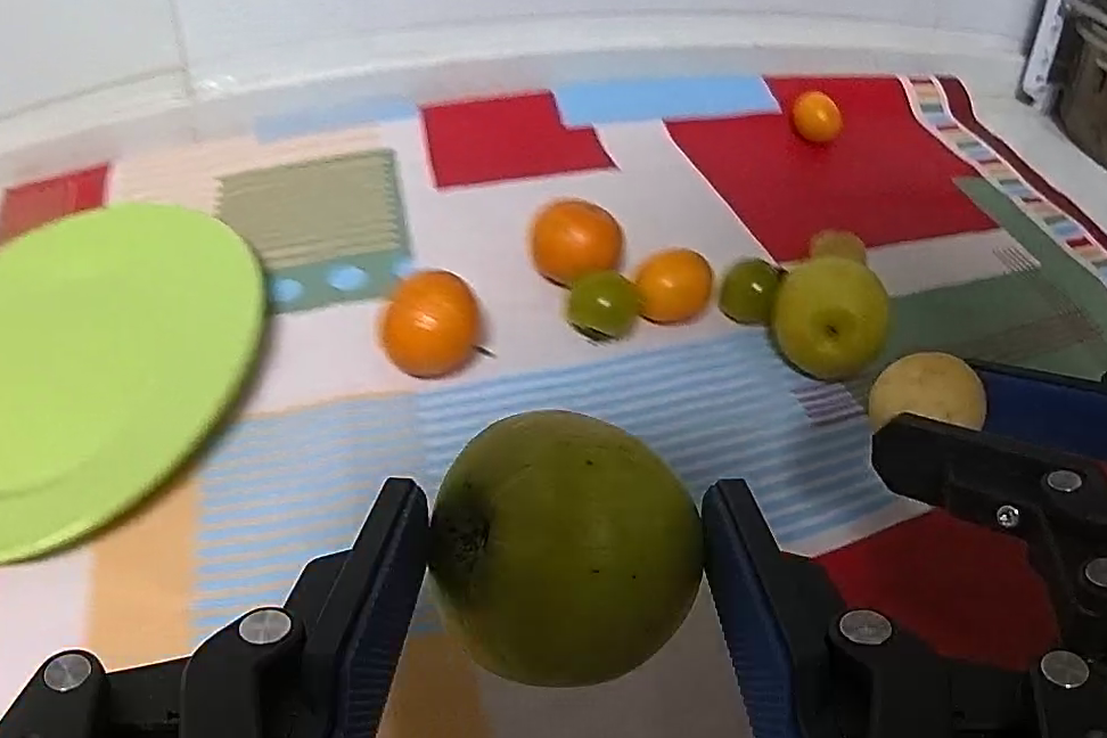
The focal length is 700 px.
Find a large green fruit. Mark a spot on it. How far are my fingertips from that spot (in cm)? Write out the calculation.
Where the fingertips would meet: pixel (562, 498), depth ≈ 13.1 cm
Large green fruit: pixel (568, 541), depth ≈ 9.8 cm
Forward = object depth − fingertip depth = 9.8 − 13.1 = -3.3 cm
Right of the fingertips ≈ 0.1 cm
Down from the fingertips ≈ -0.2 cm
Distance = √(forward² + right² + down²) = √((-3.3)² + 0.1² + (-0.2)²) = 3.3 cm
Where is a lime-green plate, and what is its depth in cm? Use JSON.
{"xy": [56, 383], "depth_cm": 24.6}
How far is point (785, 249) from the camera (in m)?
0.343
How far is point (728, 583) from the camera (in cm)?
9.9
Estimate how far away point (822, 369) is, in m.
0.260
